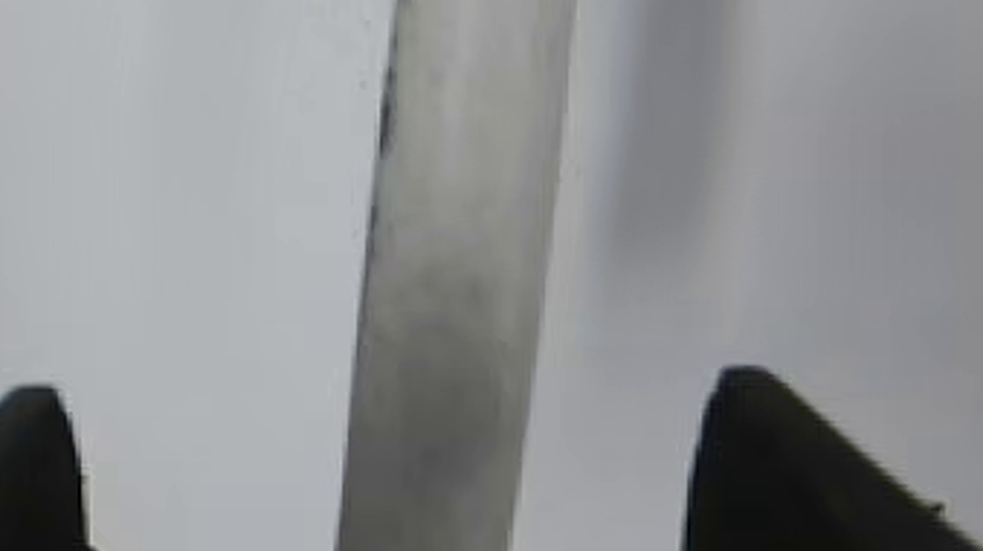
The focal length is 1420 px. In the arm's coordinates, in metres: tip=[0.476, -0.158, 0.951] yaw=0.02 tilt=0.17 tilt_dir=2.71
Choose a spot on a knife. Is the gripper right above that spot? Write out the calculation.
Knife: at (456, 224)
Spot straight below the gripper: (418, 374)
Gap right in the picture: about 0.003 m
Gap up in the picture: about 0.015 m
Picture right, in the arm's axes = (cos(yaw), sin(yaw)) = (cos(0.02), sin(0.02)) = (1.000, 0.020)
Picture up, in the arm's axes = (-sin(yaw), cos(yaw)) = (-0.020, 1.000)
Move = gap right * picture right + gap up * picture up = 0.003 * (1.000, 0.020) + 0.015 * (-0.020, 1.000) = (0.003, 0.015) m
Target = tip + move = (0.476, -0.158) + (0.003, 0.015) = (0.479, -0.143) m
Distance to move = sqrt(0.003^2 + 0.015^2) = 0.015 m
Lined up (within 0.02 m)? 0.015 < 0.02, so yes
